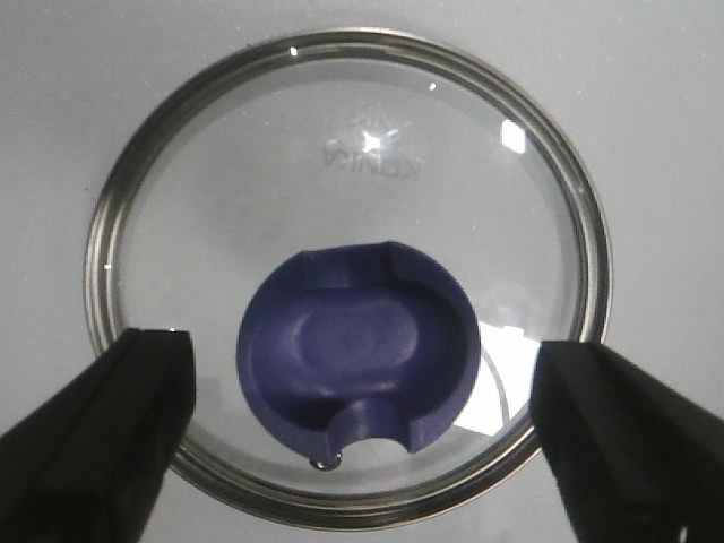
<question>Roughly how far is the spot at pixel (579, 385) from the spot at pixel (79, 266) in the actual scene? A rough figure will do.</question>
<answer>That's roughly 6 in.</answer>
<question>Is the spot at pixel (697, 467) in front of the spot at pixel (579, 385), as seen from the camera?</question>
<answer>Yes.</answer>
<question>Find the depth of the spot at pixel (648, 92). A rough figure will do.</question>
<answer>Maybe 7 in.</answer>
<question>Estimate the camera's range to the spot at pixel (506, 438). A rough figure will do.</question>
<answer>I'd say 8 in.</answer>
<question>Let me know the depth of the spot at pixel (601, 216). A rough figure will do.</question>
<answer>It's 7 in away.</answer>
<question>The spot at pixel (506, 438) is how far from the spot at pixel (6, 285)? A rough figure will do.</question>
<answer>Somewhere around 7 in.</answer>
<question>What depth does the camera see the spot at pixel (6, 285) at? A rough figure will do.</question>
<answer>Its depth is about 7 in.</answer>
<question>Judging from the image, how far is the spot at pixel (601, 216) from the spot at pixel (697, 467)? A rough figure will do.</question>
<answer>My estimate is 5 in.</answer>
